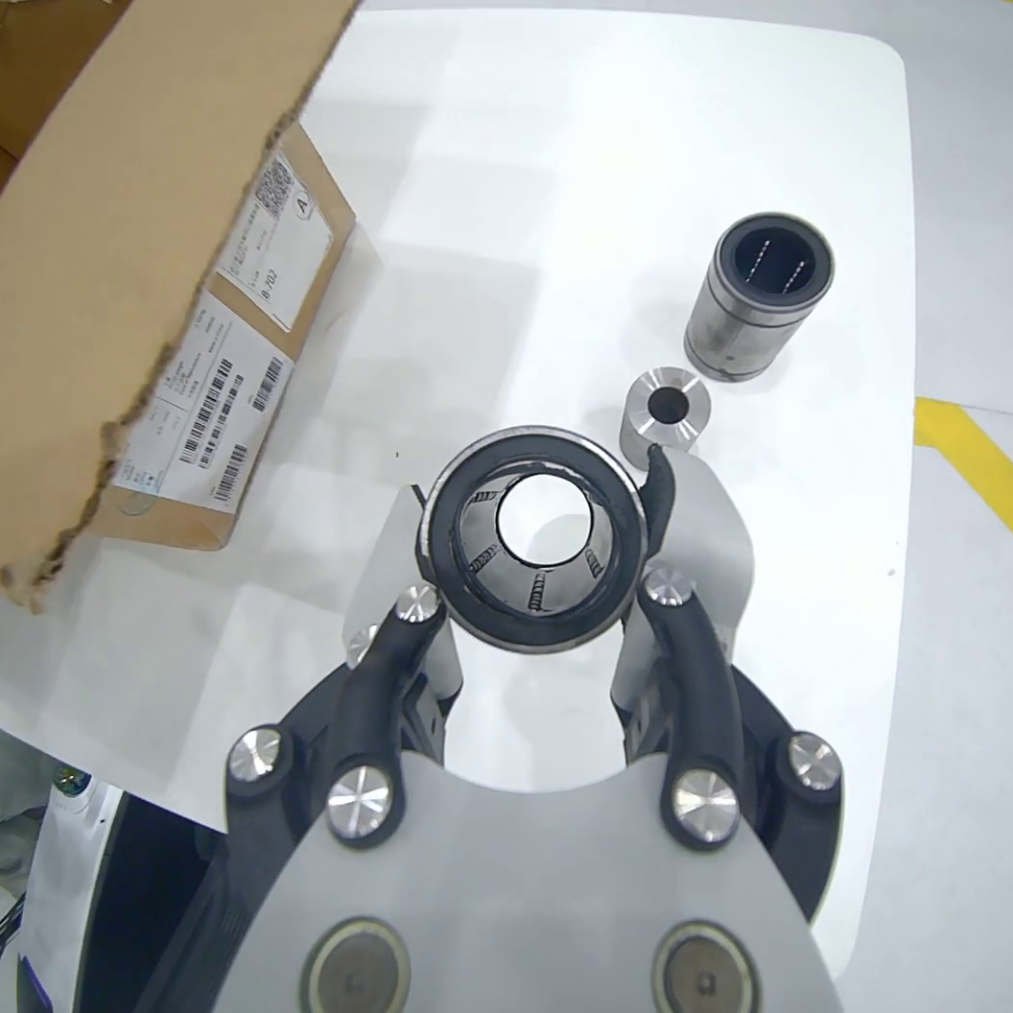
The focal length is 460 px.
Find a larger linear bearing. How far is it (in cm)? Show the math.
Pixel: (758, 294)
Endpoints: (709, 263), (797, 330)
Apparent size = sqrt((797 - 709)^2 + (330 - 263)^2) = 111 px
True size: about 4.9 cm
Depth = focal length * true size / apparent size = 460 * 4.9 / 111 = 20.3 cm
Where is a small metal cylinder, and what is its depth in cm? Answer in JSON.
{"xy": [665, 413], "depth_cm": 21.2}
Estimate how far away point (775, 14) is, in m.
1.167
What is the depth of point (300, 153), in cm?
24.1
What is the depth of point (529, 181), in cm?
29.7
